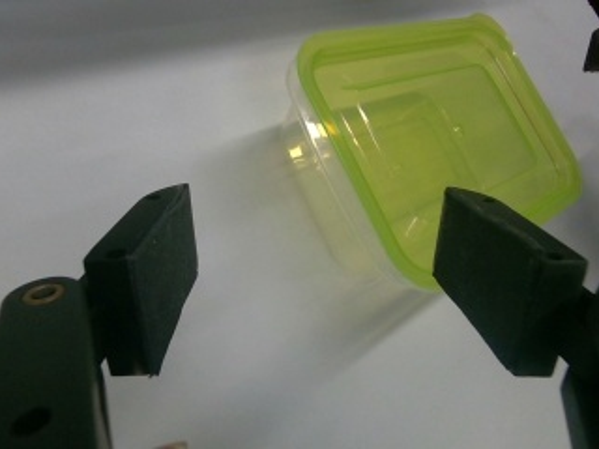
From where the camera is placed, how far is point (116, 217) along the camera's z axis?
15.2 centimetres

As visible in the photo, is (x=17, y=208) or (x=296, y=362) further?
(x=296, y=362)

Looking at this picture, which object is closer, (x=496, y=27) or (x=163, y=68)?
(x=163, y=68)

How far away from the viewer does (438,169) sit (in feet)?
0.746

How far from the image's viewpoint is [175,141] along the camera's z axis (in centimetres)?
17.3

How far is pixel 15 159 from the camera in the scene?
142 millimetres

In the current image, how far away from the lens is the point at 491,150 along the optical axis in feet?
0.745

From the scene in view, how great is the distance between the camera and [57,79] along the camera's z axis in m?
0.158

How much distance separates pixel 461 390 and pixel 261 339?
10.9cm

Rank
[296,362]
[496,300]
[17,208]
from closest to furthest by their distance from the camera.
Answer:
[496,300] < [17,208] < [296,362]

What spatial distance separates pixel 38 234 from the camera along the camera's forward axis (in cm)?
13.8

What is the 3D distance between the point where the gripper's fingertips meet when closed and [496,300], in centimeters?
4.9

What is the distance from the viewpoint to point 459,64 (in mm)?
227

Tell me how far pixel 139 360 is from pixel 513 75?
240 mm

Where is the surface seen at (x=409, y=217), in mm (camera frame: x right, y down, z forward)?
(58, -3, 216)

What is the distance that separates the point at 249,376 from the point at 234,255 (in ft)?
0.159

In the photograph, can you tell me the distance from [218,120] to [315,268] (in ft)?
0.267

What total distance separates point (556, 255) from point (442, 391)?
142 mm

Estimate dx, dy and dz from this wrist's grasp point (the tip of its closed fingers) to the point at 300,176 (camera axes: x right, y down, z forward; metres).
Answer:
(-0.002, -0.019, 0.090)

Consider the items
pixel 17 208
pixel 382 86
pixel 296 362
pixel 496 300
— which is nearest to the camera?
pixel 496 300

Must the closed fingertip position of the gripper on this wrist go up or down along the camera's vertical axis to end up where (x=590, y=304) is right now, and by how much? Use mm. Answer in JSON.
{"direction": "down", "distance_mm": 19}

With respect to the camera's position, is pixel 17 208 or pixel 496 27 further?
pixel 496 27

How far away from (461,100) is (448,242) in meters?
0.155

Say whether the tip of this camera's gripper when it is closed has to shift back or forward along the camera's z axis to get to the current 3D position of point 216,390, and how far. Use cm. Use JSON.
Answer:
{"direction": "forward", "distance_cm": 4.1}

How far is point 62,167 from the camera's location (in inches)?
5.86

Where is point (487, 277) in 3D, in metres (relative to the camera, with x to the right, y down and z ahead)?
(0.042, 0.012, 0.092)

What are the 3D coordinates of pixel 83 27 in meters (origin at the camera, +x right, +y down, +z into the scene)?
(-0.092, -0.084, 0.170)
